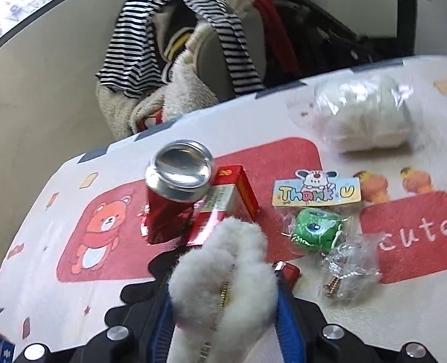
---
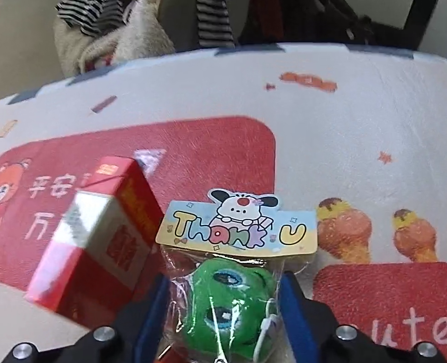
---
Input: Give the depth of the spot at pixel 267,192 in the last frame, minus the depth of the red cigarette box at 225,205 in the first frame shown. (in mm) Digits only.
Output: -38
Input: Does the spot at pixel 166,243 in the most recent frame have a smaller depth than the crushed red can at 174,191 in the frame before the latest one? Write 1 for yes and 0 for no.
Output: 1
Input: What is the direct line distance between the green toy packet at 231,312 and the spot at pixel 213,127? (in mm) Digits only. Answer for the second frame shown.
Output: 170
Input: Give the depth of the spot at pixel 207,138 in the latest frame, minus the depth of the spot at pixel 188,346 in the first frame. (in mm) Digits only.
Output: 126
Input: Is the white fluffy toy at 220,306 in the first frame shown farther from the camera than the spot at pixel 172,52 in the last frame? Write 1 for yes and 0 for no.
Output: 0
